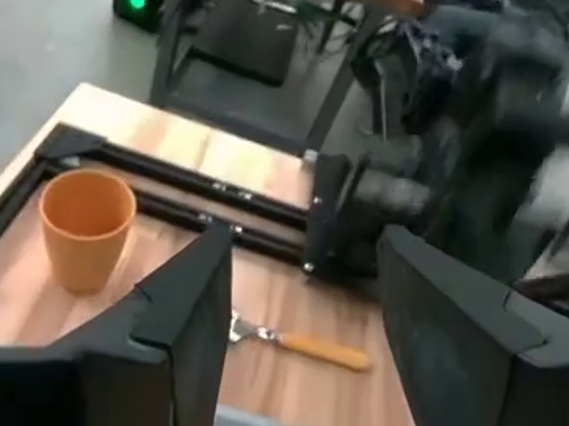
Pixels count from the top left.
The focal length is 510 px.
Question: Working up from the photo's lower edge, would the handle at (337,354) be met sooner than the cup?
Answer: yes

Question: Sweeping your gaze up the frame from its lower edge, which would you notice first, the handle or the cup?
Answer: the handle

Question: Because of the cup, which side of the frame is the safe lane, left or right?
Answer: right

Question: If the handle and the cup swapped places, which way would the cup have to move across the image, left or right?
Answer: right

